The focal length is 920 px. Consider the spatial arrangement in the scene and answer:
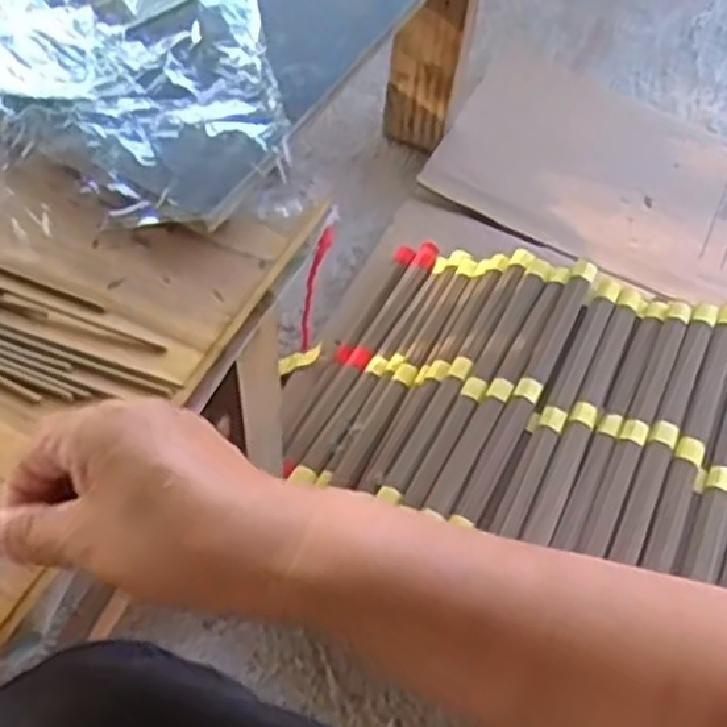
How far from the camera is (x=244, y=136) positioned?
0.493 metres

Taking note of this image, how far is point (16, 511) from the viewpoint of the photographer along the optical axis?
337mm

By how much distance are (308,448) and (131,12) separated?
429mm

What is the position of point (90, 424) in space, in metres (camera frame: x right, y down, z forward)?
(-0.093, 0.021, 0.314)

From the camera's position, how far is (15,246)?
466 mm

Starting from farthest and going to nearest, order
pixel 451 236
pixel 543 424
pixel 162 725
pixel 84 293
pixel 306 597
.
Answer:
pixel 451 236, pixel 543 424, pixel 84 293, pixel 162 725, pixel 306 597

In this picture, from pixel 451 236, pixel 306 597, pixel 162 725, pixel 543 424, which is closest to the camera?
pixel 306 597

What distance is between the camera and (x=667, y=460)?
0.749 m

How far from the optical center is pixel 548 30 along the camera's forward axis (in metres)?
1.287

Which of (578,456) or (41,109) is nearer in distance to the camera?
(41,109)

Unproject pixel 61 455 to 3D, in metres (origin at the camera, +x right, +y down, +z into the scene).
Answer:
(-0.104, 0.031, 0.319)

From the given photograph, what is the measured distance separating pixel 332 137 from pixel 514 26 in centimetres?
35.4

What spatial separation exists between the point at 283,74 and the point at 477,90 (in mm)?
684

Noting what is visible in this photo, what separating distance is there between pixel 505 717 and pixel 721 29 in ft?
4.200

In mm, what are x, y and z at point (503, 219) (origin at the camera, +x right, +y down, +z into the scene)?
(162, -167, 1046)

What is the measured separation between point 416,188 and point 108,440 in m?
0.804

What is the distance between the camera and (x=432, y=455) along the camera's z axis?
0.774 meters

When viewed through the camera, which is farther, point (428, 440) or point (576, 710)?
point (428, 440)

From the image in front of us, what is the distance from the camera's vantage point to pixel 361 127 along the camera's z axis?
3.780 ft

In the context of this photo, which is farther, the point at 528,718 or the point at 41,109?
the point at 41,109

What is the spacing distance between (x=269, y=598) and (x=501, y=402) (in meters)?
0.508

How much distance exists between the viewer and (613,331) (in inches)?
33.62

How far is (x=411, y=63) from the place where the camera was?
104.7 centimetres
